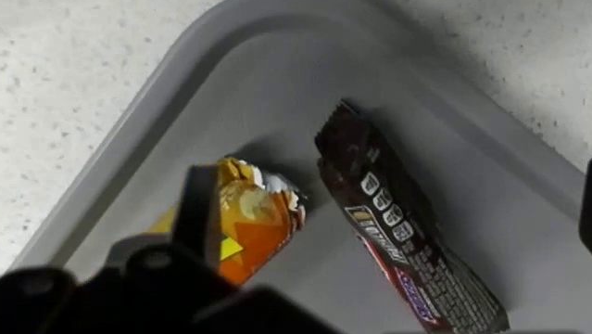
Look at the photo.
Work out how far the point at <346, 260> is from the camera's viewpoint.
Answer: 12.4 in
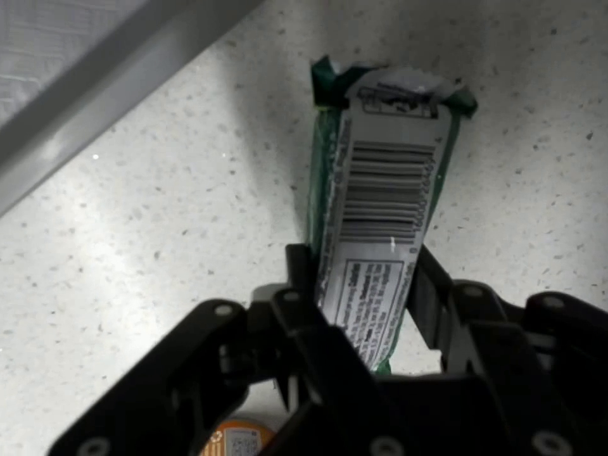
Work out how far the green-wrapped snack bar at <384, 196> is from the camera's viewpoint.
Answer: 5.4 in
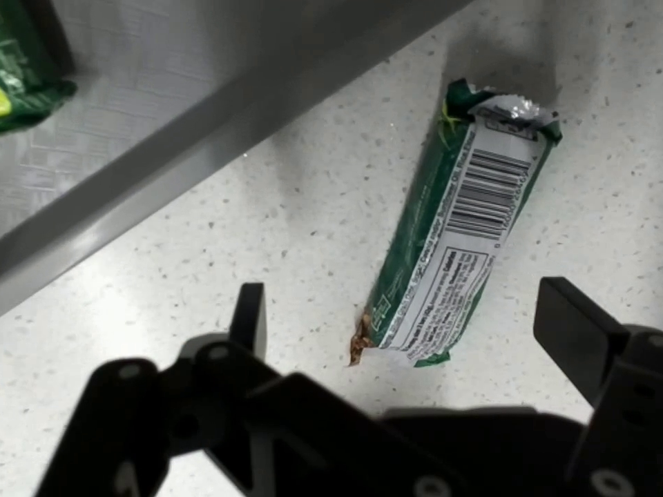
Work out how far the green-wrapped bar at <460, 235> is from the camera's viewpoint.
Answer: 7.6 in
